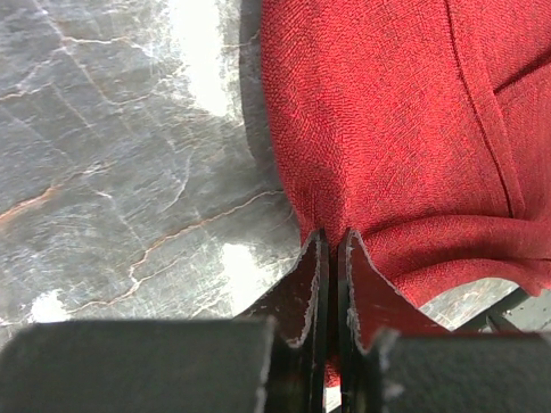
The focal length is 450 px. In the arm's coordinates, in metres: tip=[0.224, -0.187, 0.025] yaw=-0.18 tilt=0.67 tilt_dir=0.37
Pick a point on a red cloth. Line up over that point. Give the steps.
Red cloth: at (461, 57)
Spot straight below the gripper: (303, 209)
Error right in the image: about 0.069 m
Error up in the image: about 0.047 m
Image right, in the arm's axes = (cos(yaw), sin(yaw)) = (cos(-0.18), sin(-0.18)) = (0.984, -0.179)
Image up, in the arm's axes = (-sin(yaw), cos(yaw)) = (0.179, 0.984)
Move = error right * image right + error up * image up = 0.069 * (0.984, -0.179) + 0.047 * (0.179, 0.984) = (0.076, 0.034) m
Goal = tip + move = (0.224, -0.187) + (0.076, 0.034) = (0.300, -0.153) m
Length of the move = sqrt(0.076^2 + 0.034^2) = 0.083 m
Lined up to begin with (within 0.02 m)? 0.083 >= 0.02, so no
